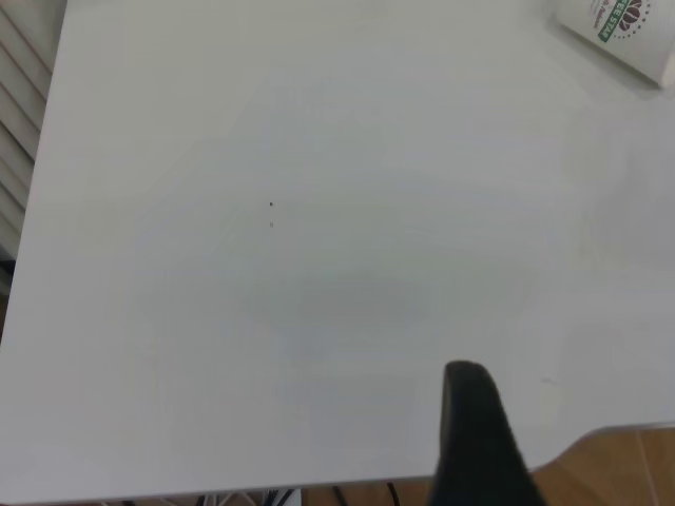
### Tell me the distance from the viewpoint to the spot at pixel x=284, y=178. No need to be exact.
0.58 metres

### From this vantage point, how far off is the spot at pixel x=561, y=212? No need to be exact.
0.55 metres

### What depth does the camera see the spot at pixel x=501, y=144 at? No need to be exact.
0.58 metres

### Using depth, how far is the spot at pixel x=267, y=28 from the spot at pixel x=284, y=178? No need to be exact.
0.18 metres

